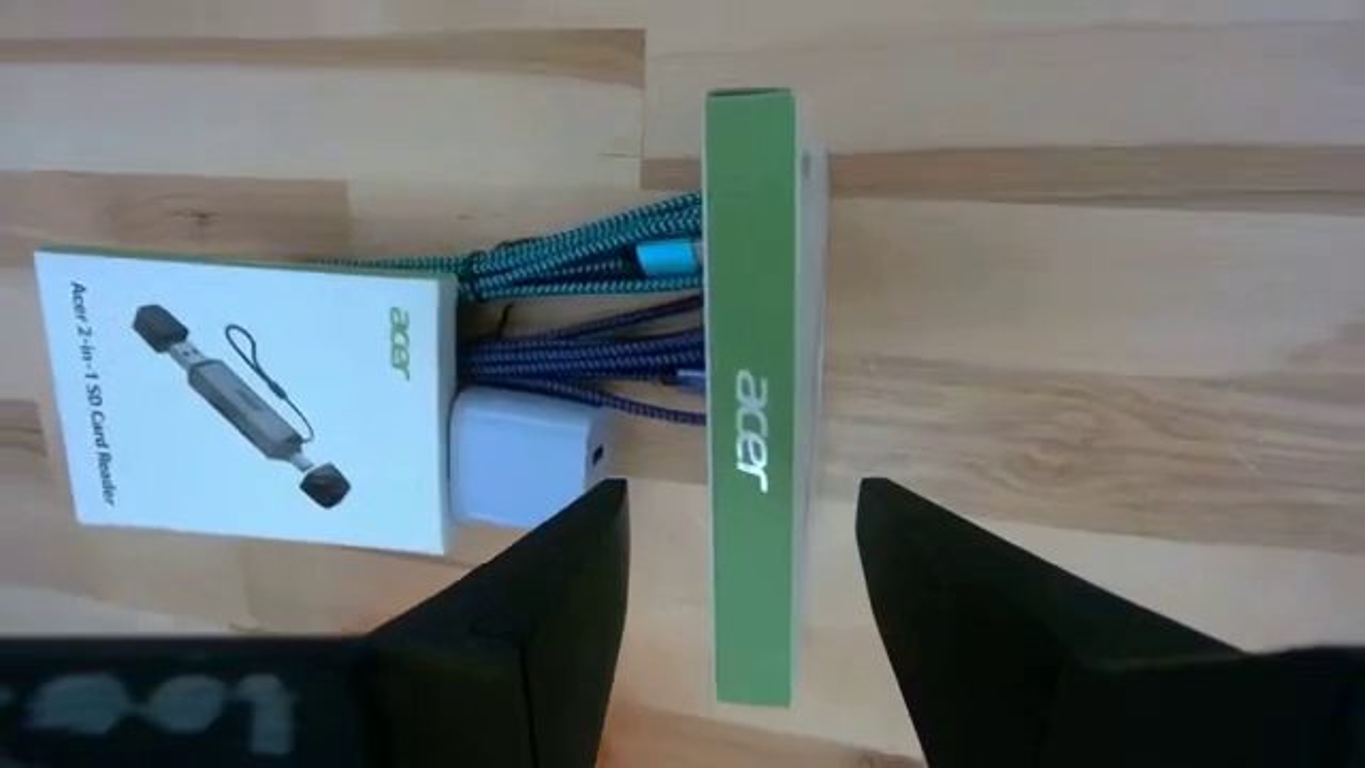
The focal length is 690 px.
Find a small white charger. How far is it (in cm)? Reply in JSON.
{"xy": [515, 457], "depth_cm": 21.1}
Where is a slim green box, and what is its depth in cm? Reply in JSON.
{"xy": [751, 385], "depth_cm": 12.6}
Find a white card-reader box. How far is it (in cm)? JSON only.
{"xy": [259, 406], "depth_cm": 20.1}
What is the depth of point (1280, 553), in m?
0.198
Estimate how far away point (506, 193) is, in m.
0.224
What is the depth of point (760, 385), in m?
0.126
